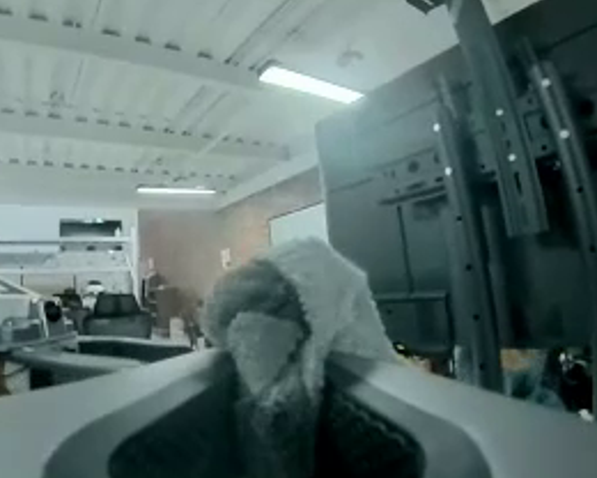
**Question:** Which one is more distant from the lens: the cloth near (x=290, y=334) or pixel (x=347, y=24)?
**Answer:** pixel (x=347, y=24)

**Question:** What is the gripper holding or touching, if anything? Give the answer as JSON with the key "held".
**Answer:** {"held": "a bunched-up, fuzzy grey cloth"}

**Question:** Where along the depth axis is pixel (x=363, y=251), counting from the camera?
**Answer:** about 38.6 inches

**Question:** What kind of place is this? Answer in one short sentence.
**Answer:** It is an indoor workspace, like a workshop or lab, with a ribbed ceiling.

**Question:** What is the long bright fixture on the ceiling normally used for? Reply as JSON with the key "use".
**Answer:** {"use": "lighting the room"}

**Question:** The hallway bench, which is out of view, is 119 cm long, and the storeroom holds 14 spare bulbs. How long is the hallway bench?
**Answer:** 119 cm

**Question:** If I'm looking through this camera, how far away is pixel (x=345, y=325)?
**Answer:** about 4.2 inches

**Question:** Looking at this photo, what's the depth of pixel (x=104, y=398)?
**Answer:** about 2.8 inches

